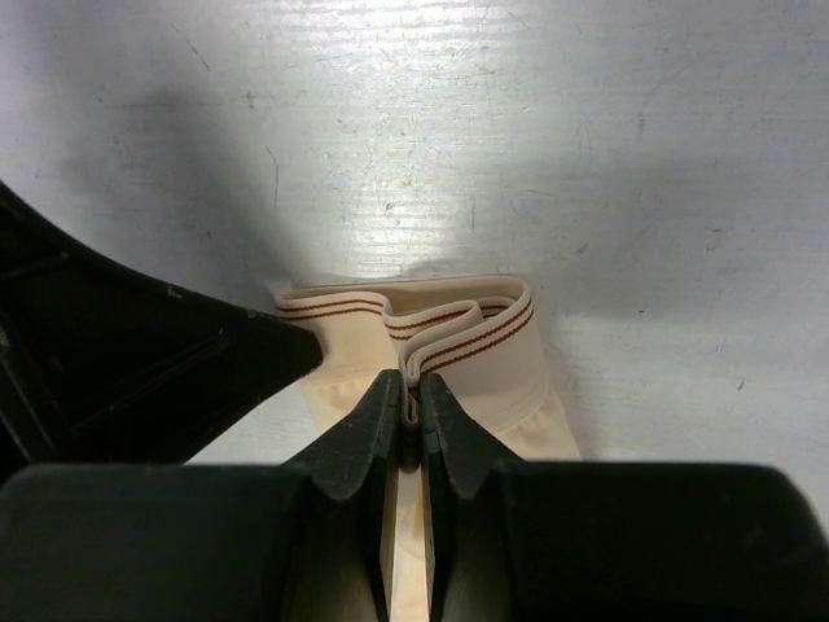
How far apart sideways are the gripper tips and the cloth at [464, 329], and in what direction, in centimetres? 1.9 cm right
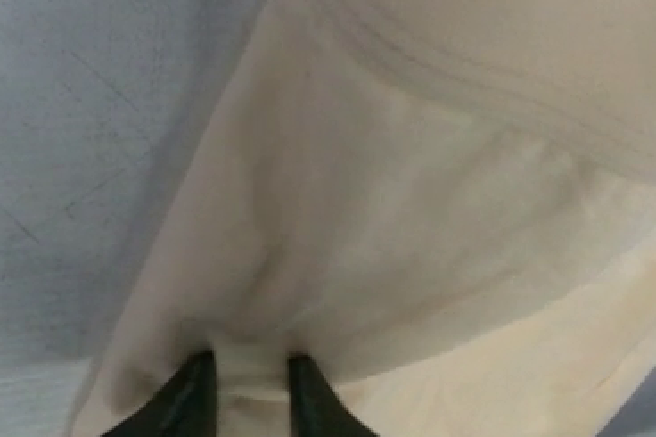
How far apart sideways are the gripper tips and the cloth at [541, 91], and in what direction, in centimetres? 5.4 cm right
